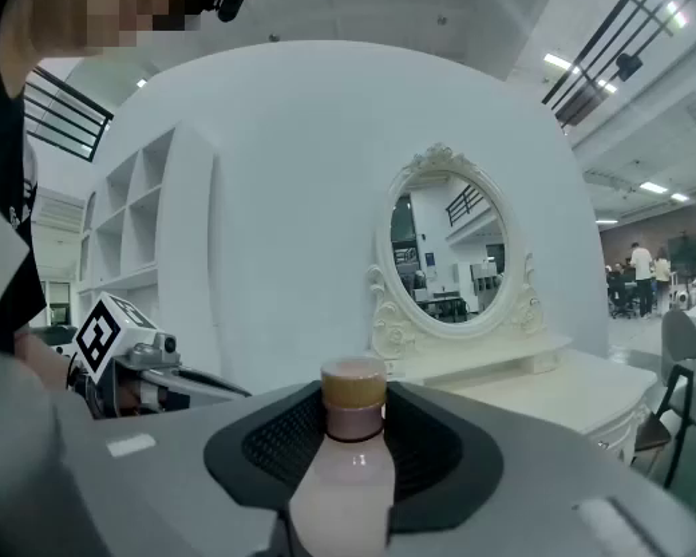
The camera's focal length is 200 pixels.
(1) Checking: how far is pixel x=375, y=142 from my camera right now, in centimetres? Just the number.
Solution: 70.4
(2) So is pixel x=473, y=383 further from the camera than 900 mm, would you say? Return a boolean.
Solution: False
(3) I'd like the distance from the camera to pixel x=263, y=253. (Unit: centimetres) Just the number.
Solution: 76.6
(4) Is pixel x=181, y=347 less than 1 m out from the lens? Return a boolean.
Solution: True
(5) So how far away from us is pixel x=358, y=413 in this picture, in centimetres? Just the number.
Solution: 9.0
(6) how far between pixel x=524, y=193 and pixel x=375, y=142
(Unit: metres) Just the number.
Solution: 0.625
